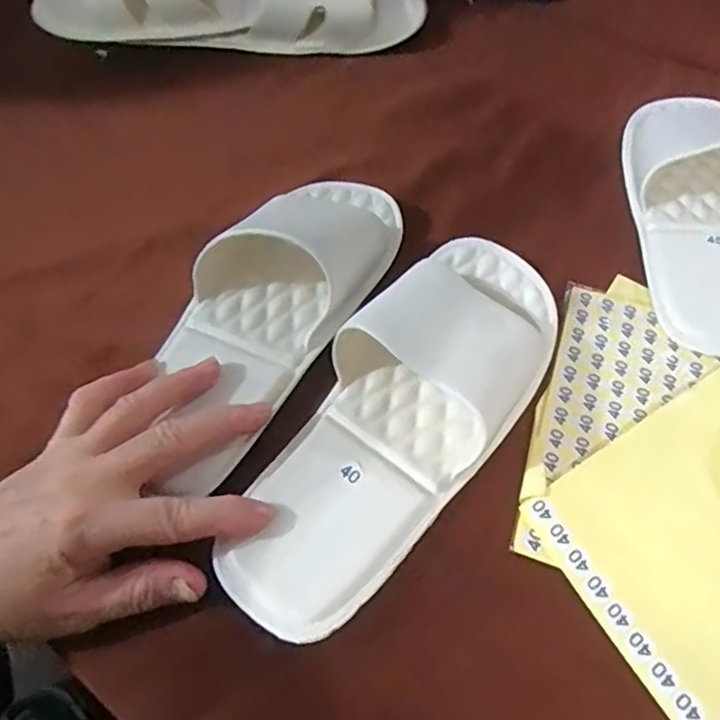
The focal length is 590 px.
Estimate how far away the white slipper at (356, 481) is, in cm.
30.5
